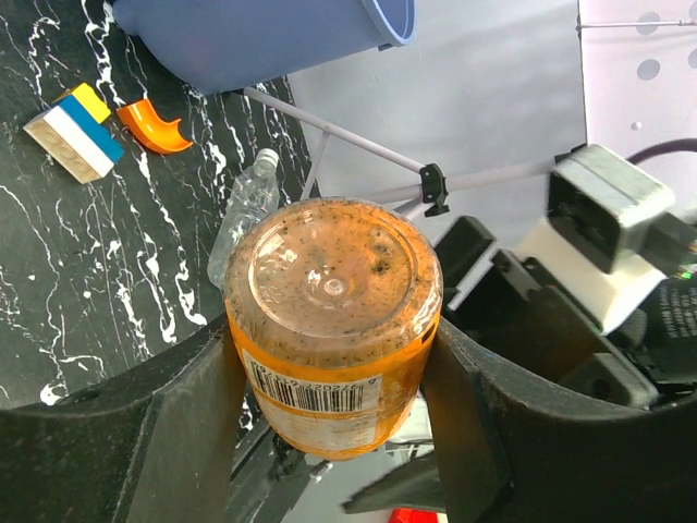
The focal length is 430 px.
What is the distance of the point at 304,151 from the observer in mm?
785

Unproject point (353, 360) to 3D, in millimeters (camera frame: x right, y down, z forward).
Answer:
(3, 23, 104)

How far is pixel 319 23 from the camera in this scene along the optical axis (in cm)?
39.7

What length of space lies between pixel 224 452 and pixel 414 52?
721 mm

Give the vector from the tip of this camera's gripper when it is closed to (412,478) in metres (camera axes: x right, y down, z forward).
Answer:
(0.031, 0.068, 0.022)

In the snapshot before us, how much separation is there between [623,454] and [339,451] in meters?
0.116

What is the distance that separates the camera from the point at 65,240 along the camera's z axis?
378 mm

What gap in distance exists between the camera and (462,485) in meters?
0.081

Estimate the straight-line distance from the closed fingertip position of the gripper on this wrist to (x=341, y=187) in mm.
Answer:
706

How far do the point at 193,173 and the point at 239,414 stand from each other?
1.573ft

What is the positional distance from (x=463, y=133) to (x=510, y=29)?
15.9 cm

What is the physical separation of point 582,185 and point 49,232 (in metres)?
0.401

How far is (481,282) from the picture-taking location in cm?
23.0

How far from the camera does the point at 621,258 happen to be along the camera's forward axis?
0.175 metres

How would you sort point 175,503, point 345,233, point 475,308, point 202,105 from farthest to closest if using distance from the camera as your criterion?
point 202,105 > point 475,308 > point 345,233 > point 175,503

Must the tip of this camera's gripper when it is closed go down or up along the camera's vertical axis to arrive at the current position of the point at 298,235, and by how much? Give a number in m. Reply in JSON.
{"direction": "up", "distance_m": 0.027}

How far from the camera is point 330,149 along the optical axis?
2.664 ft

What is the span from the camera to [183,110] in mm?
527

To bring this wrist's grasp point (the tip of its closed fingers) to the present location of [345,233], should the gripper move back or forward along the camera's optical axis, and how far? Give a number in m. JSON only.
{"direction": "back", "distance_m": 0.022}

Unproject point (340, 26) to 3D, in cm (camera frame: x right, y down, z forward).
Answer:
(0.0, -22.5, 39.9)

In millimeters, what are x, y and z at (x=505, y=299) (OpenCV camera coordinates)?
(84, 17, 217)

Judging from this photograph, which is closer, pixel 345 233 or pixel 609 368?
pixel 345 233

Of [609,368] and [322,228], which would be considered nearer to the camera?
[322,228]

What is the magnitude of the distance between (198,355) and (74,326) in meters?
0.349

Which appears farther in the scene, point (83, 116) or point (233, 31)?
point (233, 31)

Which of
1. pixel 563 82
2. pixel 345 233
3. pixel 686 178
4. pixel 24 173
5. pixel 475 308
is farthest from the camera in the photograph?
pixel 563 82

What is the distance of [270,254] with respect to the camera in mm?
122
